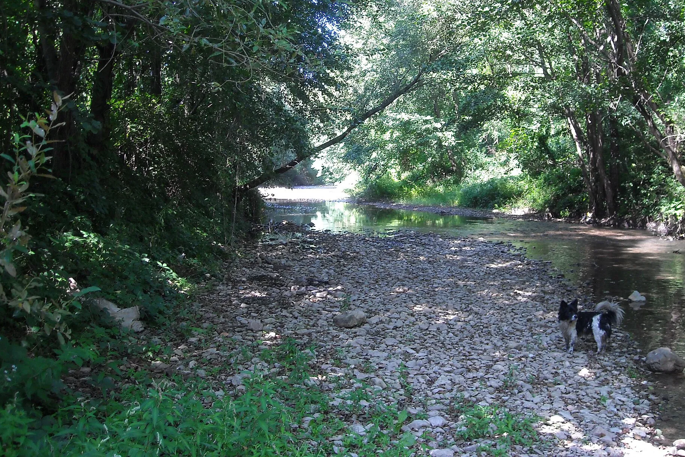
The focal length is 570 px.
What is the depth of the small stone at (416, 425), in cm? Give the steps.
Opposite edges: (403, 429), (428, 421)
Real size ≈ 20.8 cm
Size in pixels = √((428 − 403)² + (429 − 421)²) = 26 px
Depth = focal length × real size / size in pixels = 570 × 20.8 / 26 = 456.0 cm
